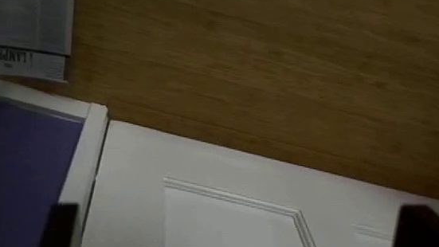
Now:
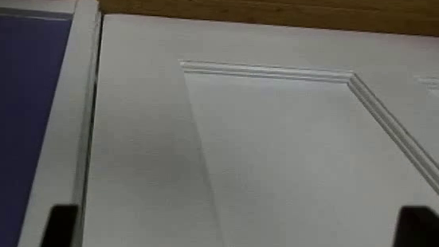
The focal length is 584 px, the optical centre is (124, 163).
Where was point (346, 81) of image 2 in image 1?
[293, 216]
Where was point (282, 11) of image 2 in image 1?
[256, 142]
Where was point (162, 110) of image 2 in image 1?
[140, 221]
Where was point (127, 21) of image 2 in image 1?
[128, 130]
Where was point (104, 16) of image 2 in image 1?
[110, 122]
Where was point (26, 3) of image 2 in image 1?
[49, 101]
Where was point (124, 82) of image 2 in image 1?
[116, 190]
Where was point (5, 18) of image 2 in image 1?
[29, 113]
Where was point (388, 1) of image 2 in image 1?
[343, 150]
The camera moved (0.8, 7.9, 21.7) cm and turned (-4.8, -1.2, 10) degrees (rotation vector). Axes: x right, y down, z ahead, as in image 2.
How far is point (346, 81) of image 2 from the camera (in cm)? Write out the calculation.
In image 1: (293, 216)
Lens distortion: small
With the camera's turn undone = (293, 216) rotated by (4.8, 1.2, -10) degrees = (308, 136)
Disparity in y = 136 - 81 = 55 px
Pixels from centre = 136 - 163 = -27 px
Depth = (focal length × move down - pixels from centre × move ahead) / disparity = (584 × 7.9 - (-27) × 21.7) / 55 = (4613.6 - (-585.9)) / 55 = 5199.5 / 55 = 94.5 cm
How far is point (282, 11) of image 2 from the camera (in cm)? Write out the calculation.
In image 1: (256, 142)
Lens distortion: small
With the camera's turn undone = (256, 142) rotated by (4.8, 1.2, -10) degrees = (260, 69)
Disparity in y = 69 - 11 = 58 px
Pixels from centre = 69 - 163 = -94 px
Depth = (focal length × move down - pixels from centre × move ahead) / disparity = (584 × 7.9 - (-94) × 21.7) / 58 = (4613.6 - (-2039.8)) / 58 = 6653.4 / 58 = 114.7 cm
